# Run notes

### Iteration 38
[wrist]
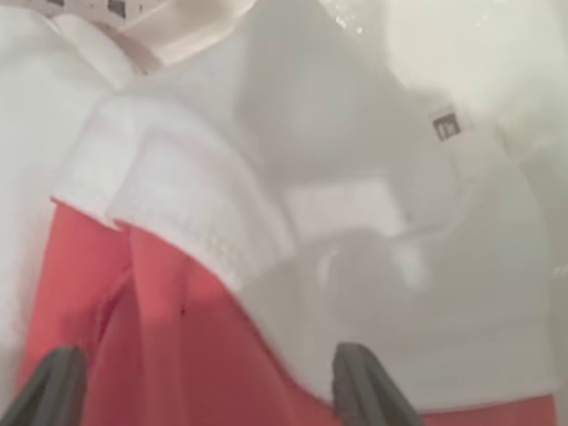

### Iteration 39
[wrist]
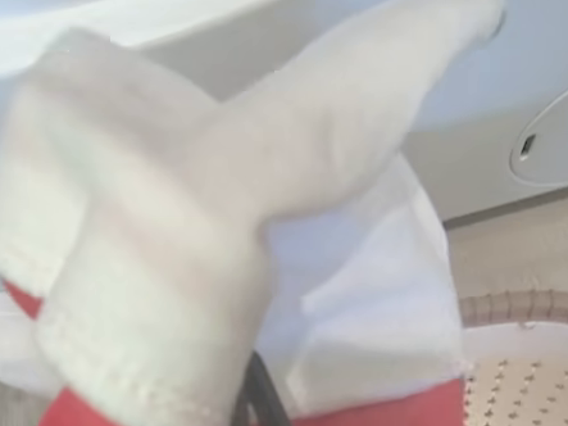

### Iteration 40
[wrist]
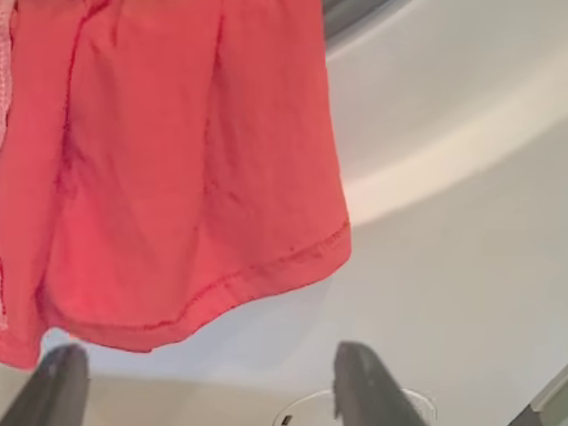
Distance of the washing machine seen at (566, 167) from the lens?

About 0.282 m from the camera.

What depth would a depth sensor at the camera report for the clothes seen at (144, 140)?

It's about 0.245 m away.

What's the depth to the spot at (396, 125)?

That's 0.279 m.

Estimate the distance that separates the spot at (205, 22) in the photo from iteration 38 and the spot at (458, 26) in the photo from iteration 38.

They're about 0.080 m apart.

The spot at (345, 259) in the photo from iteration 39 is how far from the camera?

Maybe 0.115 m.

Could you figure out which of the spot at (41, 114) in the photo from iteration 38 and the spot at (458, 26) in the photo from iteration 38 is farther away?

Probably the spot at (458, 26) in the photo from iteration 38.

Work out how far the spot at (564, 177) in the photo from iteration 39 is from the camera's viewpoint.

Estimated at 0.387 m.

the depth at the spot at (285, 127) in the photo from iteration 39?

Maybe 0.078 m.

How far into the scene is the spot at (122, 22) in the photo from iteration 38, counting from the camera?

I'd estimate 0.182 m.

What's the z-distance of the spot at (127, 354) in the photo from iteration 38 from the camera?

Roughly 0.116 m from the viewpoint.

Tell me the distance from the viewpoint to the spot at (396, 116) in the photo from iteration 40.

I'd say 0.277 m.

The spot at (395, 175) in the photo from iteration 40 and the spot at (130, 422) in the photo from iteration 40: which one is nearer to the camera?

The closer one is the spot at (395, 175) in the photo from iteration 40.

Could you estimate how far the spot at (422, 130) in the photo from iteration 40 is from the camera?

The depth is 0.280 m.

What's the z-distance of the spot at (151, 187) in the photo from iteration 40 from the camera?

0.251 m.

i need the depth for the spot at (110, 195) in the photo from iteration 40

Looks like 0.254 m.

